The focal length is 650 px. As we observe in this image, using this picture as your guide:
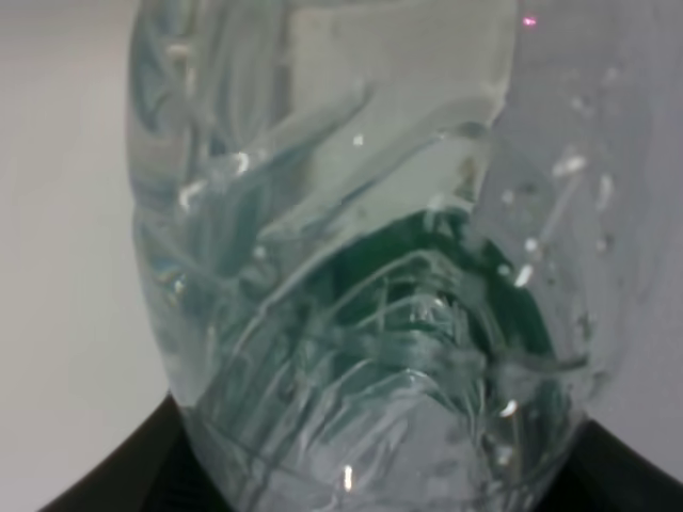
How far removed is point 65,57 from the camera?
0.575ft

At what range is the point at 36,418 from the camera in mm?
229

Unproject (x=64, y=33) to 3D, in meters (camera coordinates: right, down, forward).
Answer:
(-0.073, -0.058, 0.172)

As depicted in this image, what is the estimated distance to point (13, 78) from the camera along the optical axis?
16.7cm

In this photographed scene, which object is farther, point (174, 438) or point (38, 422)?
point (38, 422)

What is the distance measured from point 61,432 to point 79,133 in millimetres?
117

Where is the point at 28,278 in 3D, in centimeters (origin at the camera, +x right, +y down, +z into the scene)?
(-9.6, 0.7, 20.0)

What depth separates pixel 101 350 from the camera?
9.34 inches

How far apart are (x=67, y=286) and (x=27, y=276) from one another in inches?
0.60

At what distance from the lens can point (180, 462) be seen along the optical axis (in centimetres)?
10.3

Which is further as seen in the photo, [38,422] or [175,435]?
[38,422]

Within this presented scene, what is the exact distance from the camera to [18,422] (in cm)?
22.3

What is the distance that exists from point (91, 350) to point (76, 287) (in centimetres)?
3.0

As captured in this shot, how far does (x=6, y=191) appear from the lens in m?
0.180

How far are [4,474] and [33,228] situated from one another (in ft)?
0.324

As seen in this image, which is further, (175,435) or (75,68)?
(75,68)

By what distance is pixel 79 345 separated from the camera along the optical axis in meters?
0.228
